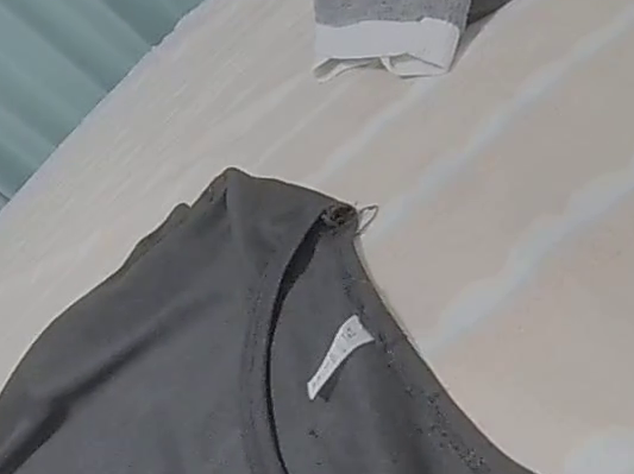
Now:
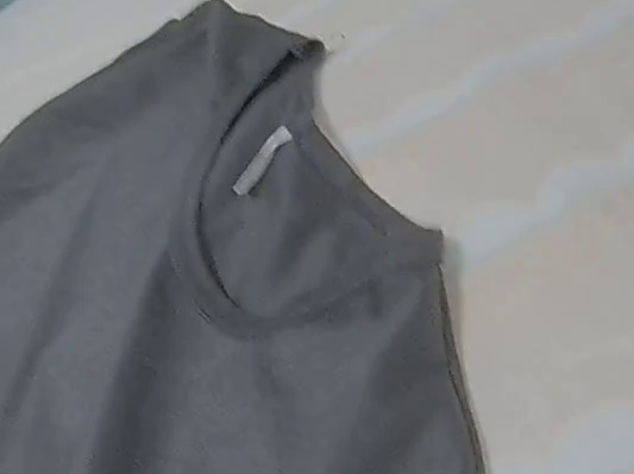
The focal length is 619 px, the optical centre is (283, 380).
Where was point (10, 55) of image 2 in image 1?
[29, 244]
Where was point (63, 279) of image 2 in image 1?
out of view
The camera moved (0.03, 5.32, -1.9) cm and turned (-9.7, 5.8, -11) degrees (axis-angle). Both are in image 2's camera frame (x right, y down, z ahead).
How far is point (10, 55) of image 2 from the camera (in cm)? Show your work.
In image 1: (29, 244)
Lens distortion: too large to triangulate
Depth by eye ~ 72.3 cm
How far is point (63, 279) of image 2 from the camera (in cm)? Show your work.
In image 1: out of view, so can't triangulate
Depth by eye ~ 28.0 cm
